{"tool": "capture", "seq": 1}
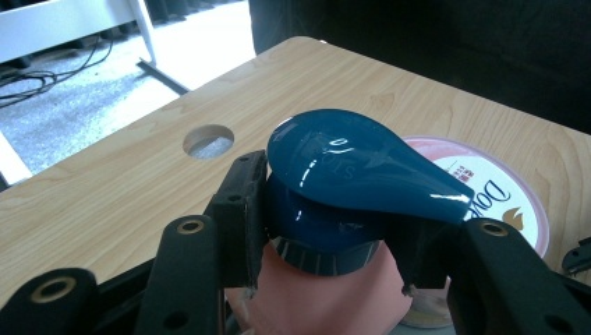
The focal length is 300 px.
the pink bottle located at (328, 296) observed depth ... 9.8 centimetres.
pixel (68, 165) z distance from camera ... 27.8 centimetres.
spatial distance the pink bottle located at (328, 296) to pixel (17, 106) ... 186.6 centimetres.
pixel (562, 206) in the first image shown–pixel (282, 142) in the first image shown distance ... 27.5 centimetres.
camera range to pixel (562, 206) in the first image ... 24.6 centimetres.
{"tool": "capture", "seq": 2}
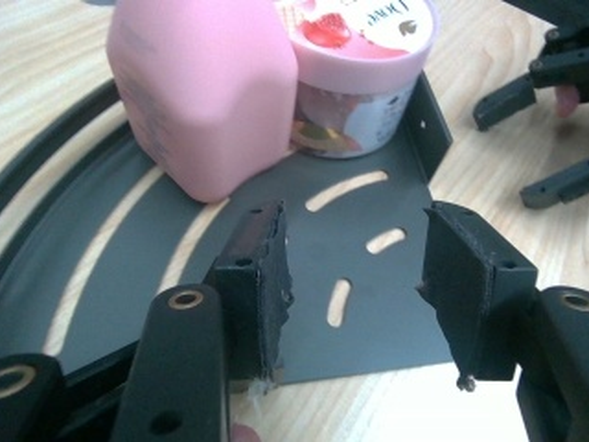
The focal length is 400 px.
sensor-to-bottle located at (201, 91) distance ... 15.5 centimetres.
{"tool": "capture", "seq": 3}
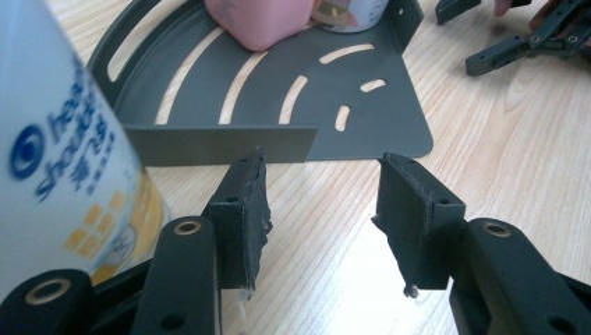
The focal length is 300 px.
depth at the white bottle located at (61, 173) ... 6.6 centimetres.
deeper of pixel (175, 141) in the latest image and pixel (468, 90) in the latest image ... Pixel (468, 90) in the latest image.
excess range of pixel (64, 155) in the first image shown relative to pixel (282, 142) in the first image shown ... 108.6 centimetres.
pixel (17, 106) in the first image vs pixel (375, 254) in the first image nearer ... Pixel (375, 254) in the first image.
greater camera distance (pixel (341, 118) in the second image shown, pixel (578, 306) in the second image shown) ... Pixel (341, 118) in the second image shown.
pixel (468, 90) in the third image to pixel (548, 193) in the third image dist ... 10.1 centimetres.
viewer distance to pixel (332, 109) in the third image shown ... 22.4 centimetres.
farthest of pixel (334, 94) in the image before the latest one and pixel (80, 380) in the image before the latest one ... Pixel (334, 94) in the image before the latest one.
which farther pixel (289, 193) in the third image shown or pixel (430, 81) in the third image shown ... Pixel (430, 81) in the third image shown.
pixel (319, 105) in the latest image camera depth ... 22.4 centimetres.
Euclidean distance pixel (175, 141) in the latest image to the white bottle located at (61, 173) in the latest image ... 9.7 centimetres.
